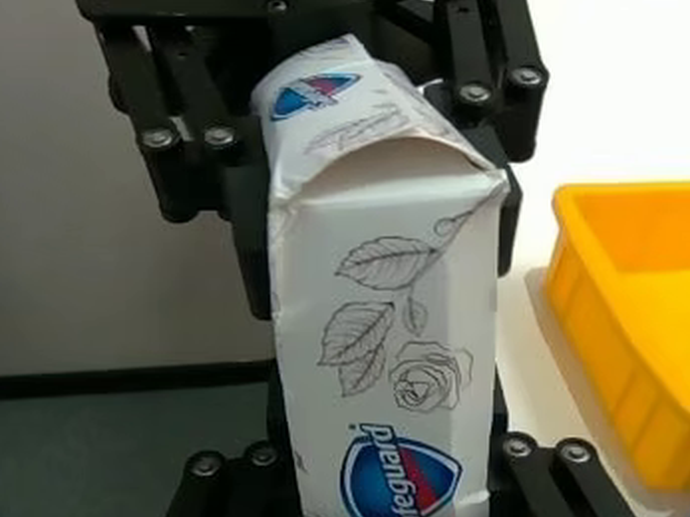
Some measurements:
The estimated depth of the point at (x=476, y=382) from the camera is 13.1 cm.
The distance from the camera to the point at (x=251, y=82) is 16.2 cm.
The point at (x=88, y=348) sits 136.1 cm from the camera.
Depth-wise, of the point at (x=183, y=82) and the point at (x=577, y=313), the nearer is the point at (x=183, y=82).
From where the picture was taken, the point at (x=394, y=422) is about 13.3 cm away.
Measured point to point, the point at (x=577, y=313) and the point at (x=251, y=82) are 36.2 cm apart.
